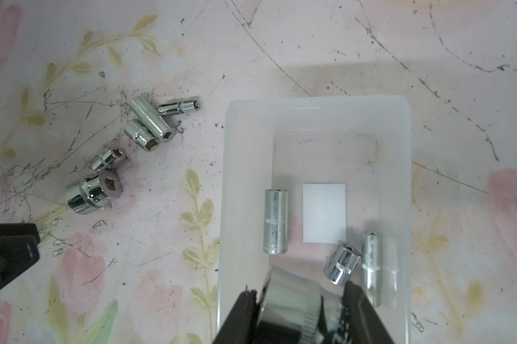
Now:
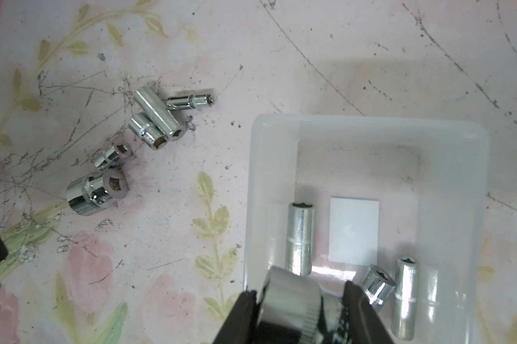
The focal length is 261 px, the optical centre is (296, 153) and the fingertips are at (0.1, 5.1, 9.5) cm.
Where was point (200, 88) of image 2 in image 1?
[188, 96]
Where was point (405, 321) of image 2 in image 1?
[372, 288]
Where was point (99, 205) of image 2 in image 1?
[95, 203]
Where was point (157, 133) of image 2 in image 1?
[150, 135]
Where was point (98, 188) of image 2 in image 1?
[94, 188]
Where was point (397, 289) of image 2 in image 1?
[363, 260]
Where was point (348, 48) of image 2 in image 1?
[313, 55]
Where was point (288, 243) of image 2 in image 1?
[265, 225]
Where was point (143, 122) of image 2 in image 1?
[137, 127]
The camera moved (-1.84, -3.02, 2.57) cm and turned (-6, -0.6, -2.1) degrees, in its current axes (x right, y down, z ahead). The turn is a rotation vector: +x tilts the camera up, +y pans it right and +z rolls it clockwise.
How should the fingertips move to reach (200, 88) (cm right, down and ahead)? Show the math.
Same point in image 1: (188, 96)
Lens distortion: small
Without the rotation = (188, 96) rotated by (6, 0.6, 2.1) degrees = (191, 63)
Shift in y = 63 - 88 = -25 px
Pixels from centre = 63 - 153 = -90 px
Depth = (focal length * move down - pixels from centre * move ahead) / shift = (261 * (-3.02) - (-90) * 2.57) / (-25) = (-788.22 - (-231.3)) / (-25) = -556.92 / (-25) = 22.3 cm
Right of the camera ≈ -8.2 cm
Down from the camera ≈ -5.2 cm
From the fingertips = (right, down, depth) - fingertips = (-8.2, -5.2, 22.3) - (0.1, 5.1, 9.5) = (-8.3, -10.3, 12.8) cm
Between the fingers? no
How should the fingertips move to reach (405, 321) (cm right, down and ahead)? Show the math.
Same point in image 1: (372, 288)
Lens distortion: small
Without the rotation = (372, 288) rotated by (6, 0.6, 2.1) degrees = (367, 258)
Shift in y = 258 - 321 = -63 px
Pixels from centre = 258 - 153 = 105 px
Depth = (focal length * move down - pixels from centre * move ahead) / shift = (261 * (-3.02) - 105 * 2.57) / (-63) = (-788.22 - 269.85) / (-63) = -1058.07 / (-63) = 16.8 cm
Right of the camera ≈ 7.1 cm
Down from the camera ≈ 10.1 cm
From the fingertips = (right, down, depth) - fingertips = (7.1, 10.1, 16.8) - (0.1, 5.1, 9.5) = (7.0, 5.0, 7.3) cm
Between the fingers? no
